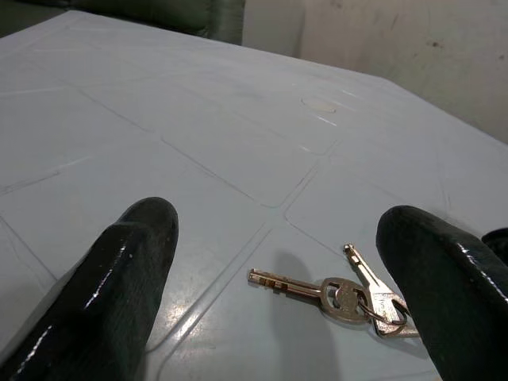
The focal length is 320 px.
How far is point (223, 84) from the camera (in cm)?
41.0
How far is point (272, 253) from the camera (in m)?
0.158
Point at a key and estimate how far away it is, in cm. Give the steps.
Pixel: (344, 309)
Endpoints: (247, 276), (358, 303)
Apparent size = √((358 - 247)² + (303 - 276)²) = 114 px
Actual size ≈ 5.0 cm
Distance = focal length · actual size / apparent size = 320 · 5.0 / 114 = 14.0 cm
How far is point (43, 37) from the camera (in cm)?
40.1
